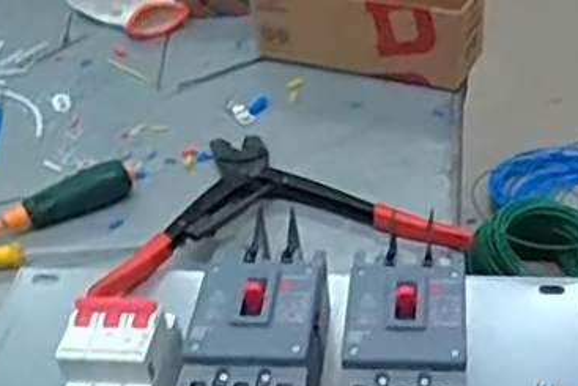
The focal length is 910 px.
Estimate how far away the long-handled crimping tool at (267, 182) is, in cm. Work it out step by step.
Opposite edges: (87, 290), (471, 234)
Real size across the view ≈ 32.2 cm
Size in pixels = √((471 - 87)² + (290 - 234)²) = 388 px
Depth = focal length · real size / size in pixels = 910 · 32.2 / 388 = 75.5 cm
